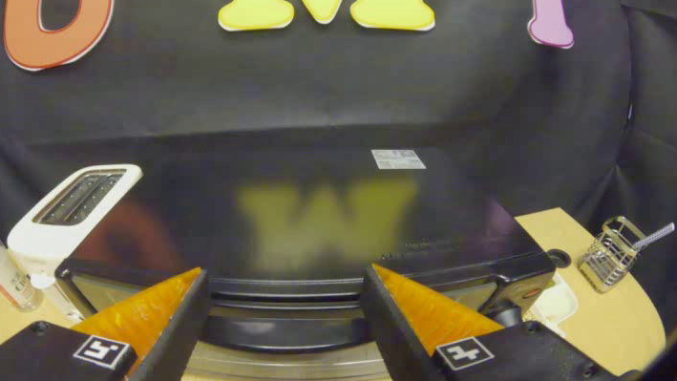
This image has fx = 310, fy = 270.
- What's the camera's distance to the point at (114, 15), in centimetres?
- 30.6 cm
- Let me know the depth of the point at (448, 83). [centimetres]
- 47.5 cm
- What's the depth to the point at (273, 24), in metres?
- 0.382 m
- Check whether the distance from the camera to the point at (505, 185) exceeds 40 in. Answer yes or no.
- no
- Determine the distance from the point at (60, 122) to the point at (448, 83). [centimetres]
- 70.7 cm
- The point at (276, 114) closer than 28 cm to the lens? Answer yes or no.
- no
